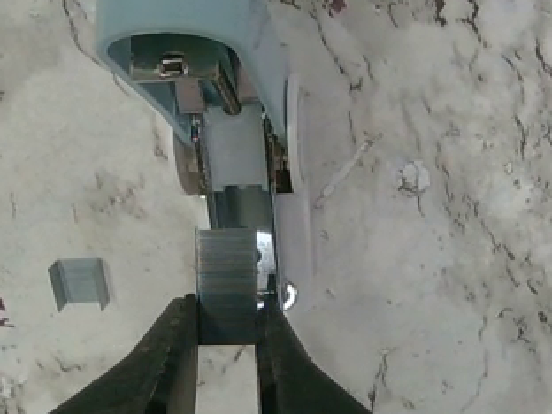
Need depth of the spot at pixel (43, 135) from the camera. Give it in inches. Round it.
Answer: ~7in
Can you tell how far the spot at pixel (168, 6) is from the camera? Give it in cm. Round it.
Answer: ~9cm
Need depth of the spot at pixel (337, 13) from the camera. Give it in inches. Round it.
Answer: ~6in
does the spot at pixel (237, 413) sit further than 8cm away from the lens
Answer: yes
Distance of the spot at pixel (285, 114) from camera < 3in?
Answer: no
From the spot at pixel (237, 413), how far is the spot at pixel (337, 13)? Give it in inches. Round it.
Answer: ~4in
